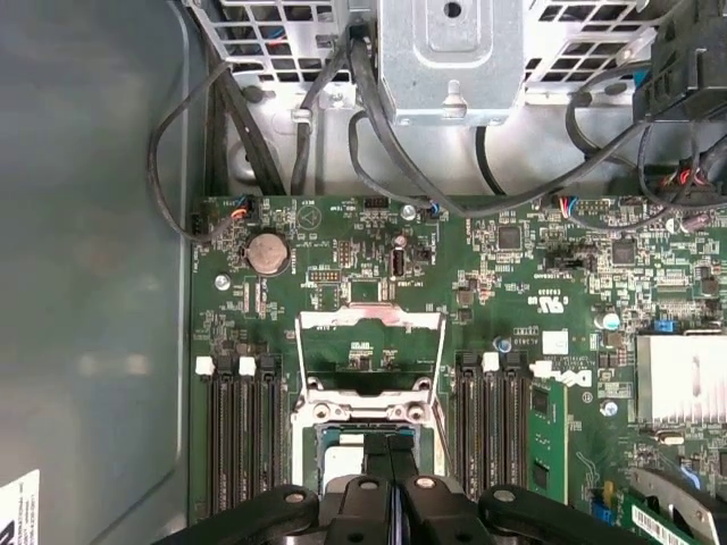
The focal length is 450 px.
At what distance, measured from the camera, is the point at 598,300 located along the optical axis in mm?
227

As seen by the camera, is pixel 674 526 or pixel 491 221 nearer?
pixel 674 526

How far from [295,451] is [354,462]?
3.0 centimetres

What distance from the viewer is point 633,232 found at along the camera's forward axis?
22.9cm

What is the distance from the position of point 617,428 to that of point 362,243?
158 millimetres

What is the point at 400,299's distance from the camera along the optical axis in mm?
228

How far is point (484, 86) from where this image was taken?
5.89 inches

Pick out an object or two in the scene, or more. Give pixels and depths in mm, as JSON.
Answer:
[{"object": "cpu cover", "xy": [386, 313], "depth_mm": 224}]

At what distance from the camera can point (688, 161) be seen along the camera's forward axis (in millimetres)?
221

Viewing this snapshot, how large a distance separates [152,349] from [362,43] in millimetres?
153

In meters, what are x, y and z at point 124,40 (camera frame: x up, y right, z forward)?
(0.093, -0.093, 0.174)

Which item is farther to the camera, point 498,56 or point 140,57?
point 140,57

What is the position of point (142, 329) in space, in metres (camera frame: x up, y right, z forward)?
(-0.022, -0.091, 0.187)

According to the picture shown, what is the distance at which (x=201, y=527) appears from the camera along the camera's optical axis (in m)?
0.090

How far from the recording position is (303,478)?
22.4cm

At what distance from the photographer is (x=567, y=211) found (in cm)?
21.1

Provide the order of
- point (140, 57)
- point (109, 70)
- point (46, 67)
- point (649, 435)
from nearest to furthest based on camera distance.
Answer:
point (46, 67), point (109, 70), point (140, 57), point (649, 435)

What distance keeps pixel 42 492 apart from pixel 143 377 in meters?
0.062
